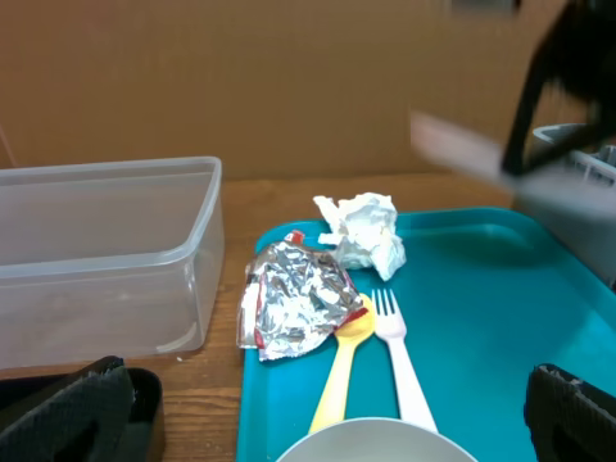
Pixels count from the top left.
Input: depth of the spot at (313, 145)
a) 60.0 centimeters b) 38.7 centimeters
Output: a) 60.0 centimeters
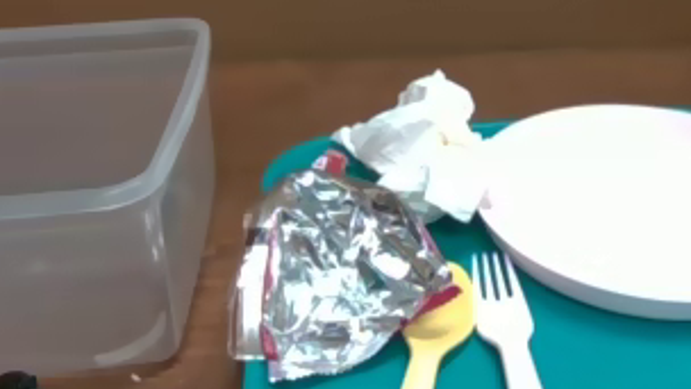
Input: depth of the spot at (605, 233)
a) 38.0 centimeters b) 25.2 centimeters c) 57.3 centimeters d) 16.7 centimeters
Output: a) 38.0 centimeters
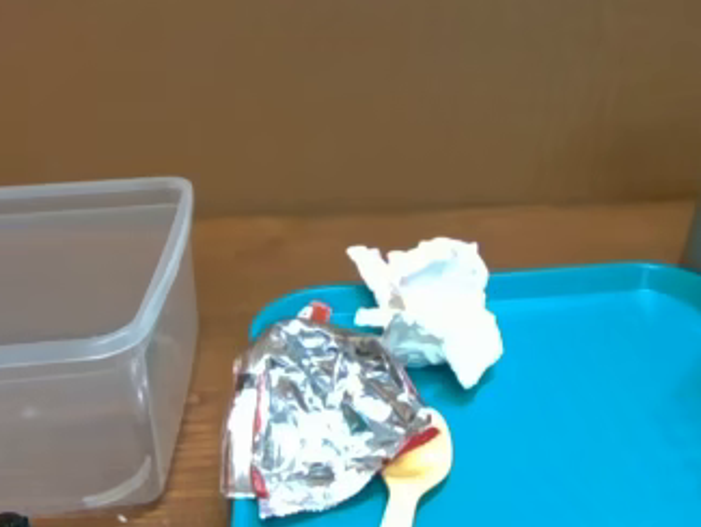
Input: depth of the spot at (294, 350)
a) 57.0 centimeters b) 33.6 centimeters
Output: b) 33.6 centimeters
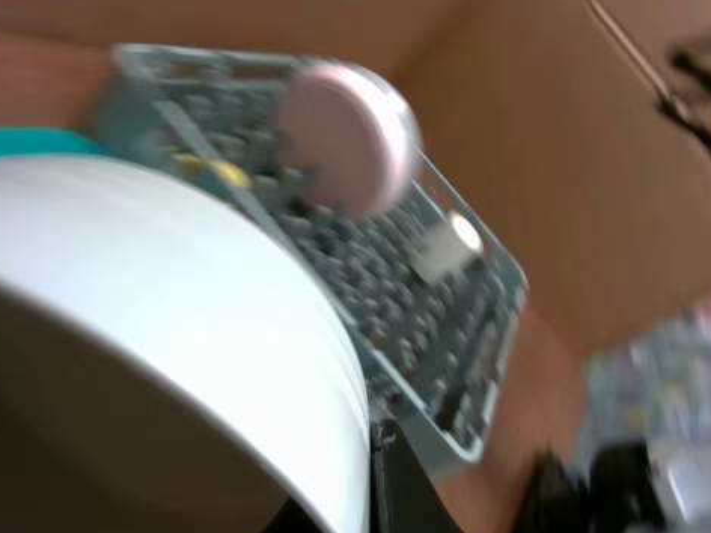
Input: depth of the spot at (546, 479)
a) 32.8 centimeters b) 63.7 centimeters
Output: b) 63.7 centimeters
